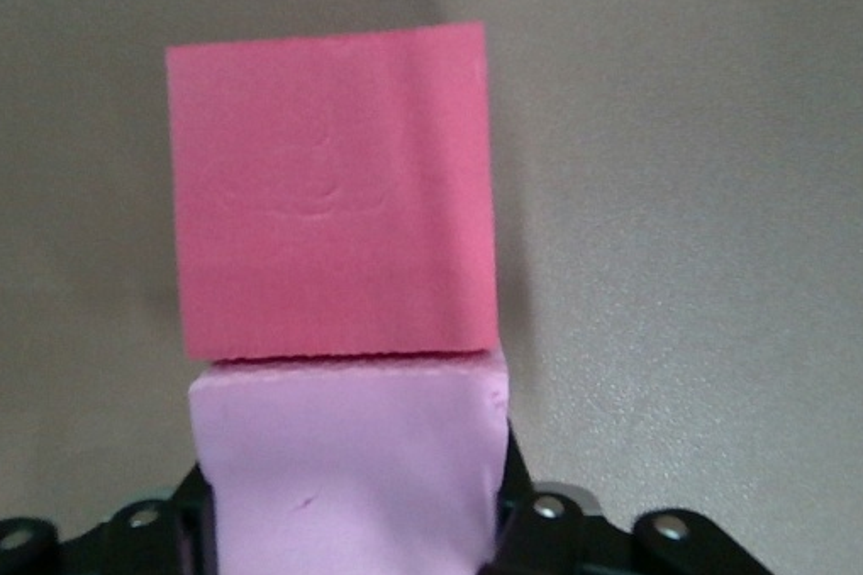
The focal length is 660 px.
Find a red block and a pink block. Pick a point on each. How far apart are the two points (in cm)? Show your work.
Red block: at (331, 211), depth ≈ 12.7 cm
Pink block: at (350, 457), depth ≈ 12.7 cm
Gap across the image ≈ 4.8 cm
Depth gap = 12.7 - 12.7 = 0.0 cm
Total distance = √(gap across the image² + depth gap²) = √(4.8² + 0.0²) = 4.8 cm
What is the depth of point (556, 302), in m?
0.178
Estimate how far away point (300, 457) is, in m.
0.127
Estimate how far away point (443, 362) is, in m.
0.129
